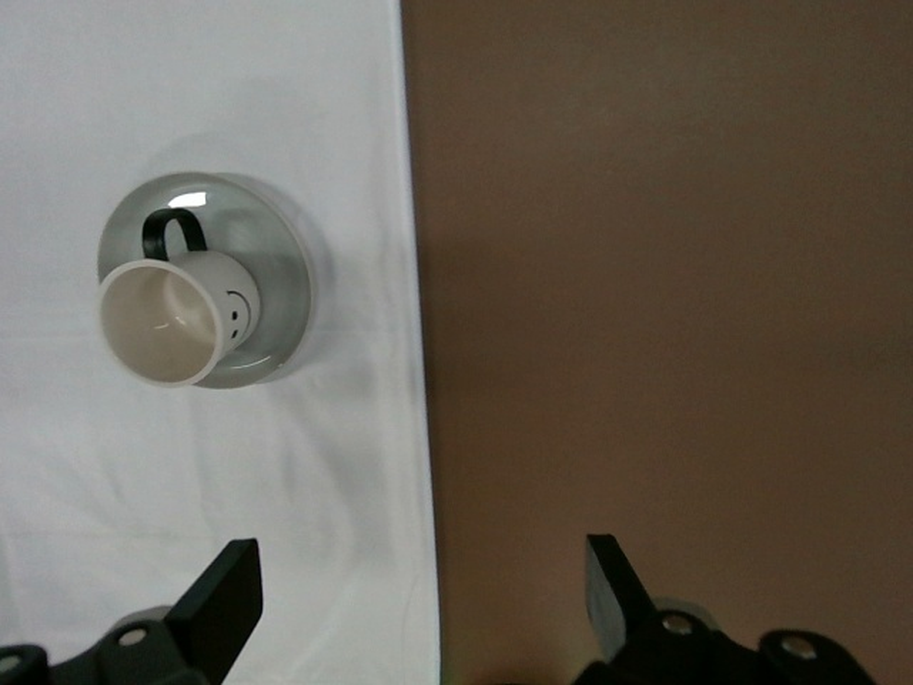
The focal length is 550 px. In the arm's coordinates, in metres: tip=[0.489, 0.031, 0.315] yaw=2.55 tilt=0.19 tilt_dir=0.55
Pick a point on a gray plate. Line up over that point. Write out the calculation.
Gray plate: pixel (278, 264)
Spot straight below the gripper: (473, 308)
Offset right in the picture ≈ -0.162 m
Offset up in the picture ≈ 0.038 m
Picture right, in the arm's axes = (cos(yaw), sin(yaw)) = (cos(2.55), sin(2.55)) = (-0.830, 0.558)
Picture up, in the arm's axes = (-sin(yaw), cos(yaw)) = (-0.558, -0.830)
Move = offset right * picture right + offset up * picture up = -0.162 * (-0.830, 0.558) + 0.038 * (-0.558, -0.830) = (0.113, -0.122) m
Target = tip + move = (0.489, 0.031) + (0.113, -0.122) = (0.602, -0.091) m
Distance to move = sqrt(0.113^2 + (-0.122)^2) = 0.166 m
Already lined up (within 0.02 m)? 0.166 >= 0.02, so no
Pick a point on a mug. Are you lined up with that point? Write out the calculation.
Mug: pixel (164, 326)
Spot straight below the gripper: (473, 308)
Offset right in the picture ≈ -0.269 m
Offset up in the picture ≈ -0.014 m
Picture right, in the arm's axes = (cos(yaw), sin(yaw)) = (cos(2.55), sin(2.55)) = (-0.830, 0.558)
Picture up, in the arm's axes = (-sin(yaw), cos(yaw)) = (-0.558, -0.830)
Move = offset right * picture right + offset up * picture up = -0.269 * (-0.830, 0.558) + (-0.014) * (-0.558, -0.830) = (0.231, -0.138) m
Target = tip + move = (0.489, 0.031) + (0.231, -0.138) = (0.720, -0.107) m
Distance to move = sqrt(0.231^2 + (-0.138)^2) = 0.269 m
Lined up (within 0.02 m)? 0.269 >= 0.02, so no
